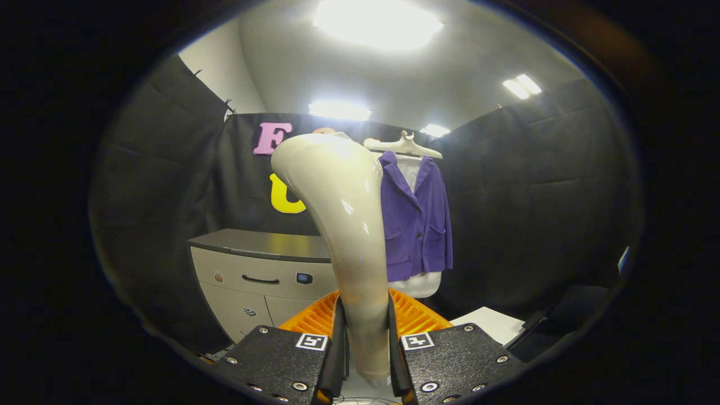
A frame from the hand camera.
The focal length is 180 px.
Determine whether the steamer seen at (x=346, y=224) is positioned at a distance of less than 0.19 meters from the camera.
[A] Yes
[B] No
A
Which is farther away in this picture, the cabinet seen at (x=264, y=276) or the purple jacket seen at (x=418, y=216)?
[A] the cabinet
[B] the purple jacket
B
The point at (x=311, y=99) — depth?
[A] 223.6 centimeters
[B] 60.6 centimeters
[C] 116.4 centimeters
A
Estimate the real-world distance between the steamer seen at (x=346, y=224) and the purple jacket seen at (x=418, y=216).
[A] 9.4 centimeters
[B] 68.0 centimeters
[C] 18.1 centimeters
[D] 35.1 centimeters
B
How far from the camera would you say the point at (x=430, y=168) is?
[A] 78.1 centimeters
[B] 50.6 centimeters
A
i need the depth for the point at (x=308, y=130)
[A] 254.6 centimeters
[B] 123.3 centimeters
B
